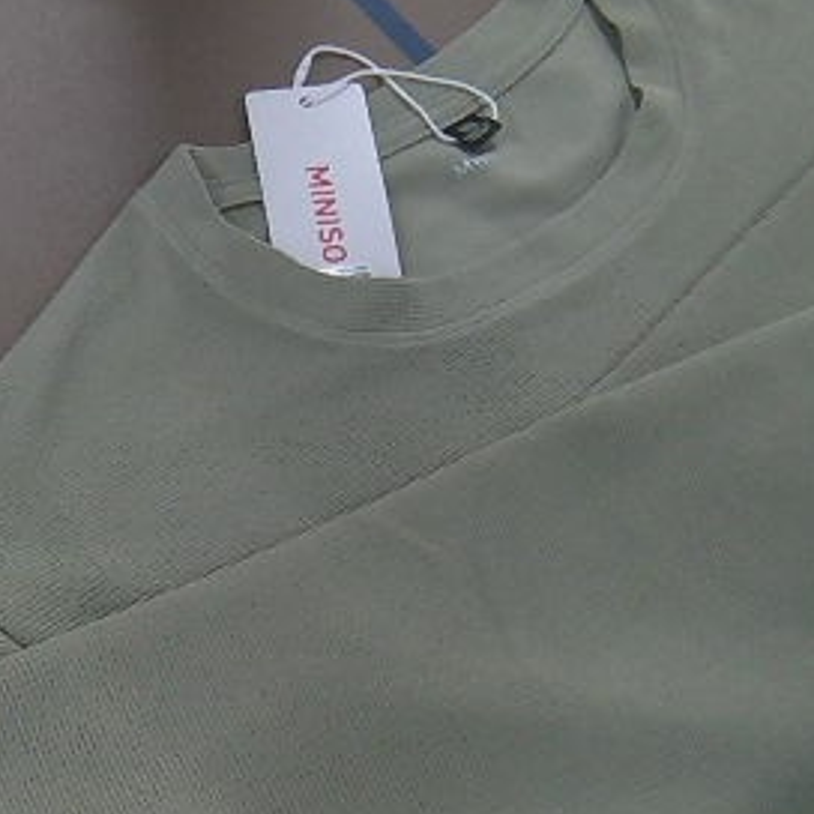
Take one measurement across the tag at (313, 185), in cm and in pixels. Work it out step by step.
True size: about 4.0 cm
Edge pixels: (265, 195), (383, 173)
Apparent size = sqrt((383 - 265)^2 + (195 - 173)^2) = 120 px
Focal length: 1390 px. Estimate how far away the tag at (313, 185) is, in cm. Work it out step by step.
Depth = focal length * true size / apparent size = 1390 * 4.0 / 120 = 46.3 cm
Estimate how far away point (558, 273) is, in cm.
45.2
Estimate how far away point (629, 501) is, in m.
0.423
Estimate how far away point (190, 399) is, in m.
0.426
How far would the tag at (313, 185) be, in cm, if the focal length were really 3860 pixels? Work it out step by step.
Depth = focal length * true size / apparent size = 3860 * 4.0 / 120 = 128.7 cm
